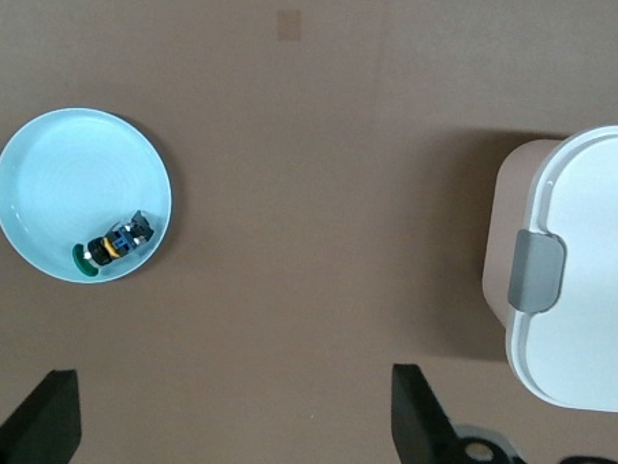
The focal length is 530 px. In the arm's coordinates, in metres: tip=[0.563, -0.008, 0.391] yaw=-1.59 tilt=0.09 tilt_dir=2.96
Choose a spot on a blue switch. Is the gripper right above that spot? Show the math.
Blue switch: at (118, 240)
Spot straight below the gripper: (267, 169)
Error right in the image ≈ -0.151 m
Error up in the image ≈ -0.063 m
Image right, in the arm's axes = (cos(yaw), sin(yaw)) = (cos(-1.59), sin(-1.59)) = (-0.019, -1.000)
Image up, in the arm's axes = (-sin(yaw), cos(yaw)) = (1.000, -0.019)
Move = error right × image right + error up × image up = -0.151 × (-0.019, -1.000) + (-0.063) × (1.000, -0.019) = (-0.060, 0.152) m
New position = tip + move = (0.563, -0.008) + (-0.060, 0.152) = (0.503, 0.144) m
Distance to move = √((-0.060)² + 0.152²) = 0.163 m
Lined up (within 0.02 m)? 0.163 ≥ 0.02, so no
